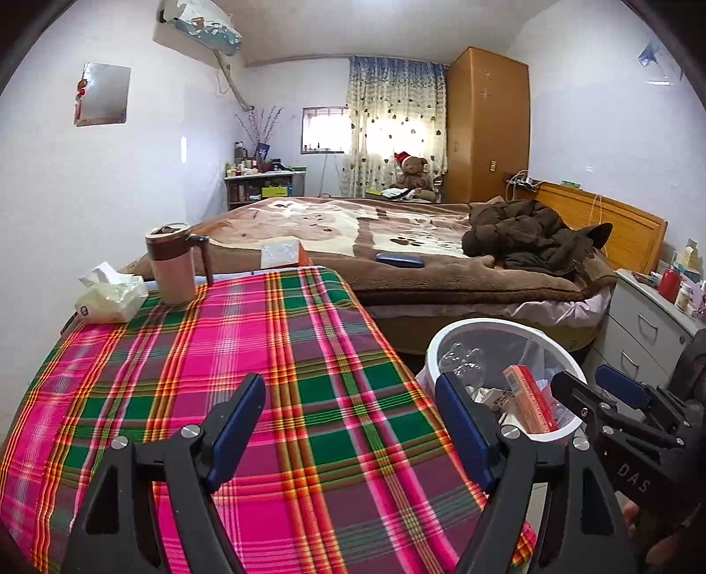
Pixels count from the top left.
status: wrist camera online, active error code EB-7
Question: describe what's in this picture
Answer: A bedroom seen past black gripper jaws, with a plaid-covered table in front, a bin beside it, and a bed, curtained window and wardrobe behind.

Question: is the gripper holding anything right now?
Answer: No, the gripper jaws in the foreground are open and empty.

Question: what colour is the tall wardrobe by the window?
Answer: The wardrobe is brown.

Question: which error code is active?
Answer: The active error code is EB-7.

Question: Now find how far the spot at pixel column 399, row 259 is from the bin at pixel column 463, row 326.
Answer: The distance is about 17.2 inches.

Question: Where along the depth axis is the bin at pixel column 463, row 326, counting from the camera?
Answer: Roughly 15.1 inches from the viewpoint.

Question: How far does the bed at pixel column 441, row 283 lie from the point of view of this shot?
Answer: It's about 26.3 inches away.

